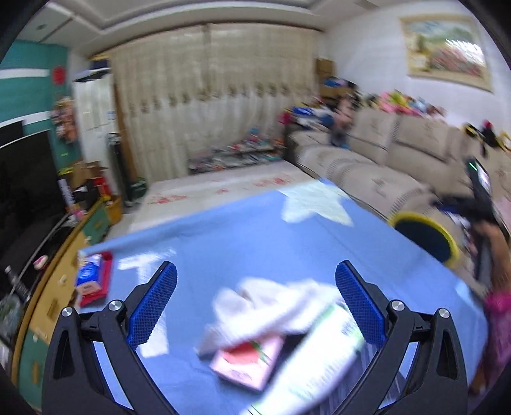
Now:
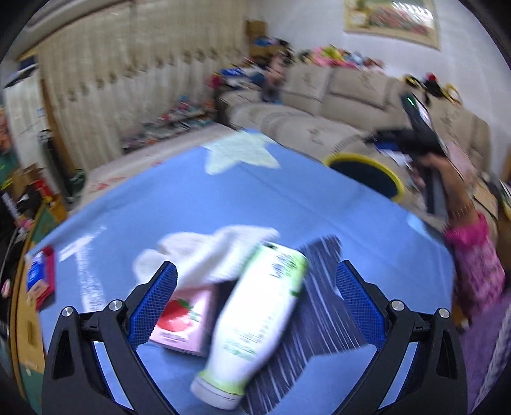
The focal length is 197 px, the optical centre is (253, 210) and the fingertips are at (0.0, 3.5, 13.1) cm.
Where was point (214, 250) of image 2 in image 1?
[295, 304]
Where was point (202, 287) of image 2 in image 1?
[275, 334]
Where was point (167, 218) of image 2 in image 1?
[242, 259]
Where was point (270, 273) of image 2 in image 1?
[339, 330]
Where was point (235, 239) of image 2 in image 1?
[313, 296]
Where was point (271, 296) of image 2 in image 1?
[337, 350]
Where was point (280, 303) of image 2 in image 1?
[343, 357]
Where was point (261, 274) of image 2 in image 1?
[330, 331]
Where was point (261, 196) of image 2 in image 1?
[334, 253]
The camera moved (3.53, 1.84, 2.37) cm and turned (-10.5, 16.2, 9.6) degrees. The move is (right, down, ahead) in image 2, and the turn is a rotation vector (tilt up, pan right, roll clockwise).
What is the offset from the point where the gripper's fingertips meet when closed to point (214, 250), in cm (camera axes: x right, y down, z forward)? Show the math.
Match in image 1: (295, 304)
Lens distortion: too large to triangulate
Estimated depth ≈ 16.7 cm
Right of the camera = (x - centre x) * depth / focal length = (214 - 253) * 16.7 / 197 = -3.3 cm
Down from the camera = (y - centre y) * depth / focal length = (250 - 210) * 16.7 / 197 = 3.4 cm
Offset = (right, down, depth) - fingertips = (-3.3, 3.4, 16.7) - (0.0, 3.5, 13.1) = (-3.3, -0.1, 3.6) cm
Between the fingers? no
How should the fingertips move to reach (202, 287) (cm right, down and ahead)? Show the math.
Match in image 1: (275, 334)
Lens distortion: too large to triangulate
Estimated depth ≈ 15.8 cm
Right of the camera ≈ -4.4 cm
Down from the camera ≈ 6.7 cm
Offset = (right, down, depth) - fingertips = (-4.4, 6.7, 15.8) - (0.0, 3.5, 13.1) = (-4.4, 3.2, 2.7) cm
Between the fingers? no
